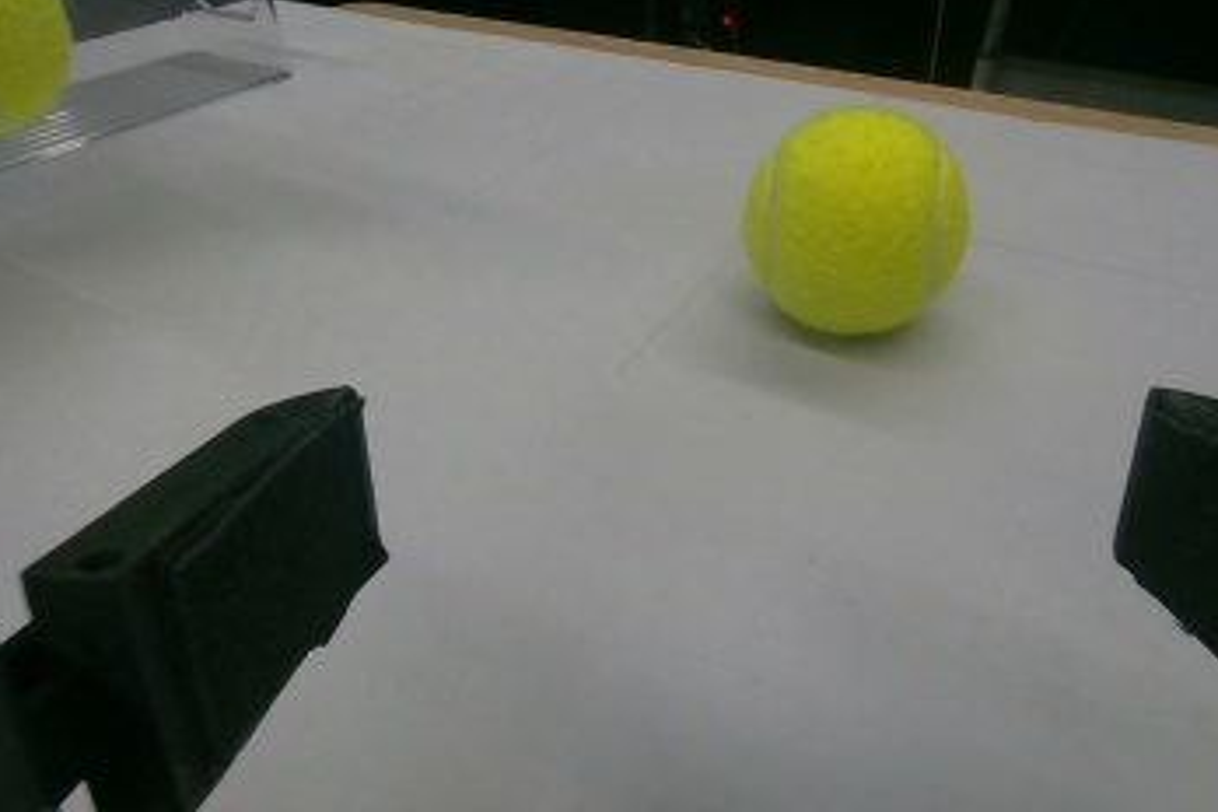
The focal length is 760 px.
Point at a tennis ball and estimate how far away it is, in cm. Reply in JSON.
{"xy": [855, 208], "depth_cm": 19.6}
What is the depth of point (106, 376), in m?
0.223
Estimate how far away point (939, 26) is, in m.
1.379
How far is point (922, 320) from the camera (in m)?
0.247
